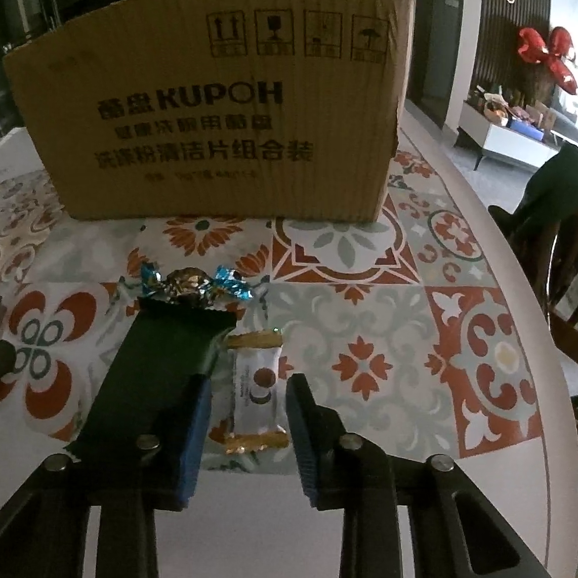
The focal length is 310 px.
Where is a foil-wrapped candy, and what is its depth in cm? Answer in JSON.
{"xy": [191, 286], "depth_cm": 15.3}
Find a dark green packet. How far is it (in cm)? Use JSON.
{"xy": [171, 343], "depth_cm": 13.9}
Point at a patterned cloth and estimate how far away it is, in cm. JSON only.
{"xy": [394, 318], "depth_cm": 15.1}
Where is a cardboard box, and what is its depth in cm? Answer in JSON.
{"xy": [244, 94], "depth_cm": 13.0}
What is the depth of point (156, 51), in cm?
11.1
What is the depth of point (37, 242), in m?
0.22
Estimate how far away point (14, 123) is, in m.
1.29
